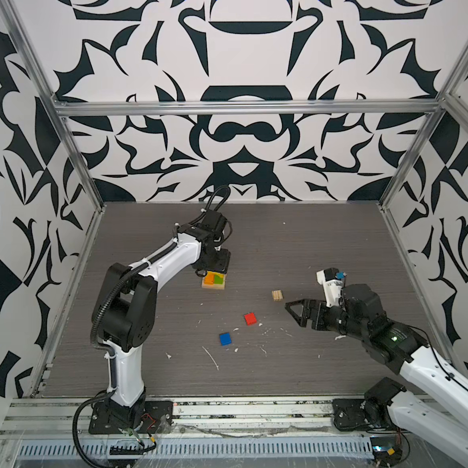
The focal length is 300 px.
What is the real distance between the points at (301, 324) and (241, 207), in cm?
66.8
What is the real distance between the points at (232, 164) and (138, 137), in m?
0.34
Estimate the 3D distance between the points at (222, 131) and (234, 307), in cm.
59.2
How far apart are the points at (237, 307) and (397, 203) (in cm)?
81.0
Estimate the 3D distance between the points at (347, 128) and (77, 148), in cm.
94.5
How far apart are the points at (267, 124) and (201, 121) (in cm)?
22.3
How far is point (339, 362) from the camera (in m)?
0.85
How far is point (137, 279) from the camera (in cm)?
51.4
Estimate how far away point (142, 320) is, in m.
0.51
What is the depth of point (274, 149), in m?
1.09
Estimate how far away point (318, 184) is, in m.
1.22
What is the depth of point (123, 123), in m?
1.02
